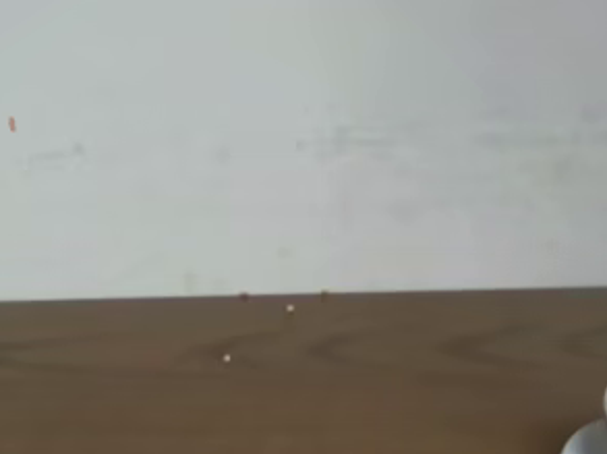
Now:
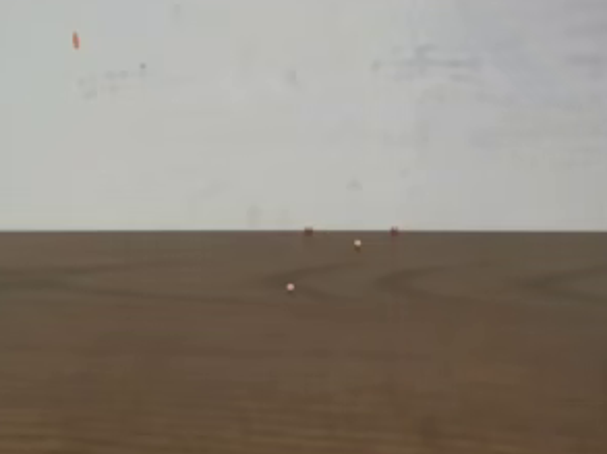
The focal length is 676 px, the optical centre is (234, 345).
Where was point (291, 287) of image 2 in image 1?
[227, 357]
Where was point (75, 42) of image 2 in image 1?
[11, 125]
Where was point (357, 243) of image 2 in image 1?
[289, 308]
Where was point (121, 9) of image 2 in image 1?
[55, 95]
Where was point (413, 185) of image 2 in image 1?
[339, 251]
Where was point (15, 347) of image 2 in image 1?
out of view
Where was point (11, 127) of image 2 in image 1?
out of view
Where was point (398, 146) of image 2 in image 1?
[324, 216]
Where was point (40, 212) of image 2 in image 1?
out of view
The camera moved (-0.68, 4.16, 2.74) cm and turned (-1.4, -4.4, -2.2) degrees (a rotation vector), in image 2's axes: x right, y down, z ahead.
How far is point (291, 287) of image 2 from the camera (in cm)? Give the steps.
Match in image 1: (227, 357)
Lens distortion: small
Corrected for the turn = (227, 357) rotated by (1.4, 4.4, 2.2) degrees = (279, 341)
Parallax in y = 341 − 287 = 54 px
Pixels from centre = 341 − 345 = -4 px
Depth = (focal length × move down − pixels from centre × move ahead) / parallax = (676 × 4.16 − (-4) × 2.74) / 54 = (2812.16 − (-10.96)) / 54 = 2823.12 / 54 = 52.3 cm
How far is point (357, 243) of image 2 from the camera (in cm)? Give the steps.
Match in image 1: (289, 308)
Lens distortion: small
Corrected for the turn = (289, 308) rotated by (1.4, 4.4, 2.2) degrees = (344, 294)
Parallax in y = 294 − 243 = 51 px
Pixels from centre = 294 − 345 = -51 px
Depth = (focal length × move down − pixels from centre × move ahead) / parallax = (676 × 4.16 − (-51) × 2.74) / 51 = (2812.16 − (-139.74)) / 51 = 2951.9 / 51 = 57.9 cm
